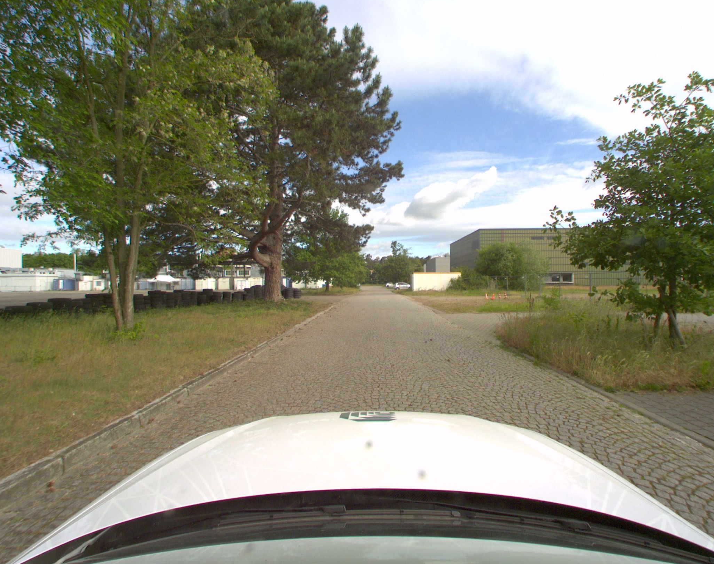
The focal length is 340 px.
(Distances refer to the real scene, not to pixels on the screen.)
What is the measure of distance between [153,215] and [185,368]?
188 inches

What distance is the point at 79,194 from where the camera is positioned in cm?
604

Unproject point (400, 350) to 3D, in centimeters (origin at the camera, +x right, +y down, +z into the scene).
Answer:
(99, 156, 775)

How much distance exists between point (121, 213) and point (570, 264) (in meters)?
10.3

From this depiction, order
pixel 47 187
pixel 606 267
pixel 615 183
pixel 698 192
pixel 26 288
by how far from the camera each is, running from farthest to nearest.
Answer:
pixel 26 288, pixel 606 267, pixel 615 183, pixel 698 192, pixel 47 187

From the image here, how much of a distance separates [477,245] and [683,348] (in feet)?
182

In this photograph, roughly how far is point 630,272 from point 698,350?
1780 mm

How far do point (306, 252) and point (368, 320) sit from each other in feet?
100

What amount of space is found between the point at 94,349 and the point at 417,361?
6353 mm

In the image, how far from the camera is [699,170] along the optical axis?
687cm

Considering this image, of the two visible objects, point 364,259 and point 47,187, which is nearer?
point 47,187

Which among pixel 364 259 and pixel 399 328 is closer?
pixel 399 328

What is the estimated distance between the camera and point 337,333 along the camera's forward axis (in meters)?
10.4

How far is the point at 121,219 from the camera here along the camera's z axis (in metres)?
7.72

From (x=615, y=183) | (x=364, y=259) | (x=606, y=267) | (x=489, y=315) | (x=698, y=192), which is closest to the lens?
(x=698, y=192)

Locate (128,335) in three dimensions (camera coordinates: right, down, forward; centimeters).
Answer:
(-487, 114, 728)

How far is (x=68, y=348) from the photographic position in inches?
261

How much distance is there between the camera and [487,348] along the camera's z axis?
8.02m

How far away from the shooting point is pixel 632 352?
18.7 ft

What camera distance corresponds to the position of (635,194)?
22.0 ft

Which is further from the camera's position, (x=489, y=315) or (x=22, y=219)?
(x=489, y=315)

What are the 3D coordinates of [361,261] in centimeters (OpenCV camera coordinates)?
(57, -274, 4547)

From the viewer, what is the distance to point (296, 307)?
1705 centimetres
